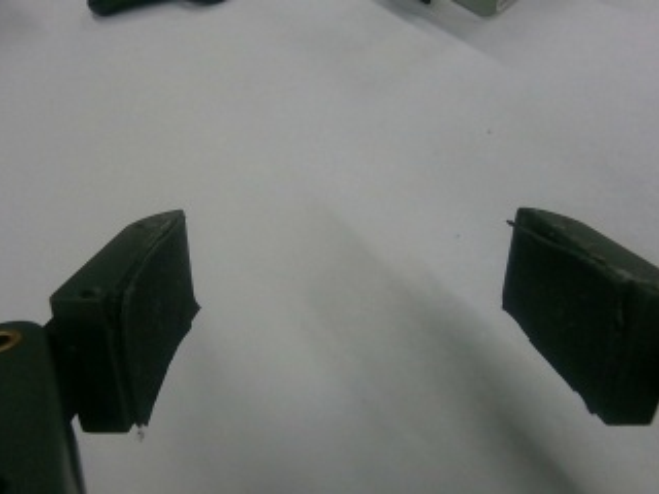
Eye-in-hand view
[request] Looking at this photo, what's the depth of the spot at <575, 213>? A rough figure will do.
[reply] It's roughly 14 centimetres from the lens.
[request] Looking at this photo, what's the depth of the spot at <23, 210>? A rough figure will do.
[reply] It's roughly 19 centimetres from the lens.
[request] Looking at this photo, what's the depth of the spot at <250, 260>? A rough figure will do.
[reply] It's roughly 16 centimetres from the lens.
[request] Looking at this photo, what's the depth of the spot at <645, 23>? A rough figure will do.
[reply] It's roughly 17 centimetres from the lens.
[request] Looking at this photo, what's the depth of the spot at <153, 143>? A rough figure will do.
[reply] It's roughly 19 centimetres from the lens.
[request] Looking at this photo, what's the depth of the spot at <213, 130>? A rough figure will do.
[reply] It's roughly 19 centimetres from the lens.
